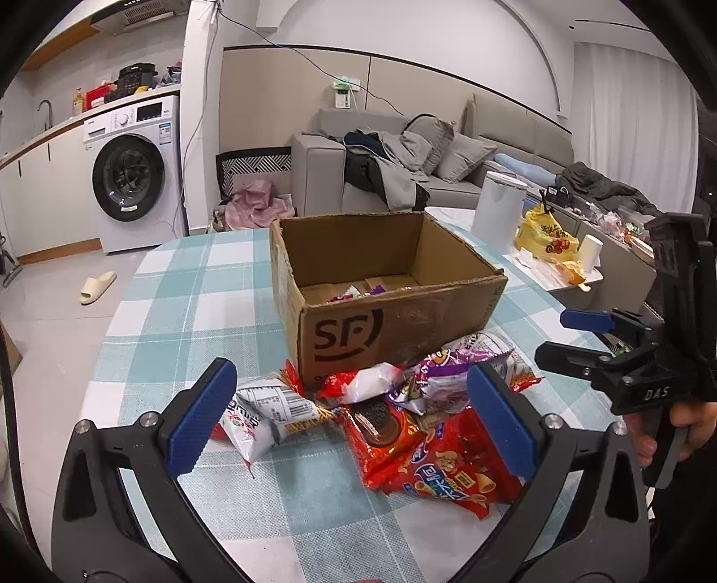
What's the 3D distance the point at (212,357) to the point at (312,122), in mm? Somewhere around 2729 millimetres.
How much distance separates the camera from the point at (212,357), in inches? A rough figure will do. About 14 inches from the camera.
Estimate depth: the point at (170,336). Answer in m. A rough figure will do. Close to 0.37 metres.
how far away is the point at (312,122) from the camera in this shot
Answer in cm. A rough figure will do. I'd estimate 247 centimetres.
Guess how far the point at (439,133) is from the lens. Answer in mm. Roughly 2158 millimetres.
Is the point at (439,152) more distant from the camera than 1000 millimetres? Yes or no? yes
